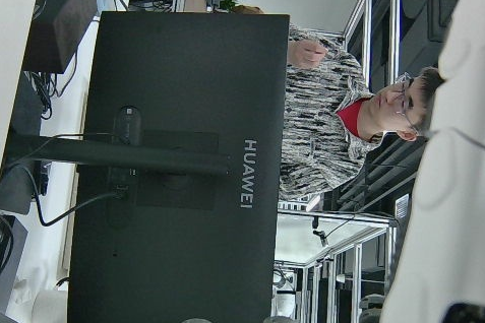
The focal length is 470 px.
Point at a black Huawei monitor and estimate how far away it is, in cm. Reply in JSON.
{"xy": [187, 87], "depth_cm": 74.5}
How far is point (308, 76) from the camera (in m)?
1.516
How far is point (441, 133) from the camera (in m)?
0.098
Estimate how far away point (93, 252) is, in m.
0.727
